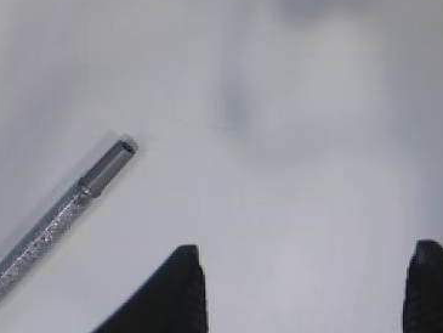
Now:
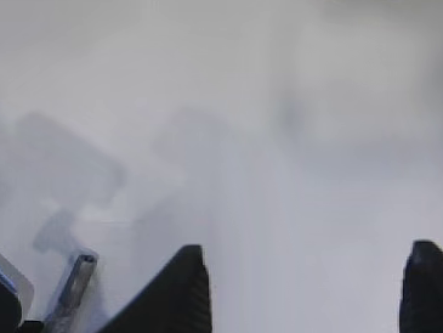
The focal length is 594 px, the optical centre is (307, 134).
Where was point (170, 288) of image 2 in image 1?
on the gripper
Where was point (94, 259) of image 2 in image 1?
[132, 150]
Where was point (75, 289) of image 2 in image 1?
[104, 177]
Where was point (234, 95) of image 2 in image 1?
[358, 22]
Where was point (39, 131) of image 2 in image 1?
out of view
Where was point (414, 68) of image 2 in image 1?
out of view
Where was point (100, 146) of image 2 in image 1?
[179, 24]
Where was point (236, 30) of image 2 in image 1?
out of view
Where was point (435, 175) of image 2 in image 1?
out of view
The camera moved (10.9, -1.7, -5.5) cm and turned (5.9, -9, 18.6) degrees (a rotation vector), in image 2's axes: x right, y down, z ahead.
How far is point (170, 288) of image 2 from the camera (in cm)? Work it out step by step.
In image 1: it moves with the camera, so can't triangulate
Depth ≈ 9.7 cm
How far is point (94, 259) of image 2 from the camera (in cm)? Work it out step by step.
In image 1: (132, 150)
Lens distortion: small
Corrected for the turn = (132, 150) rotated by (-5.9, 9, -18.6) degrees = (250, 249)
Shift in x = 250 - 94 = 156 px
Pixels from centre = 250 - 307 = -57 px
Depth = (focal length · move right - pixels from centre · move ahead) / shift = (594 · 10.9 - (-57) · (-5.5)) / 156 = (6474.6 - 313.5) / 156 = 6161.1 / 156 = 39.5 cm
